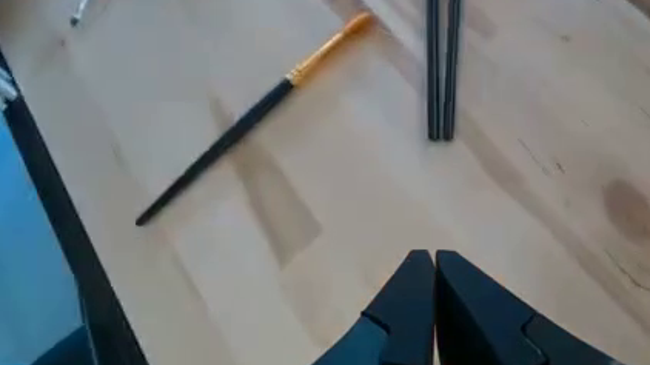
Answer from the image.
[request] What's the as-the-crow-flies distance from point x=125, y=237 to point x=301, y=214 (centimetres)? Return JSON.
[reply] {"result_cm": 12.3}
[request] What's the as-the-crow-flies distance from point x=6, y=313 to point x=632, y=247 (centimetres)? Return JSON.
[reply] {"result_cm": 188.9}
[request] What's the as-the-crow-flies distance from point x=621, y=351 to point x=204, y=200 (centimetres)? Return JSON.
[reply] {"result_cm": 22.7}
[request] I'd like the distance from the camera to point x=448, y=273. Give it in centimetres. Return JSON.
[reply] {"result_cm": 8.8}
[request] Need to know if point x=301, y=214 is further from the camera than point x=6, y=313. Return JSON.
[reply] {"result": false}
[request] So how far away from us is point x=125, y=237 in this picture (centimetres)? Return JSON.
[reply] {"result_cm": 32.3}
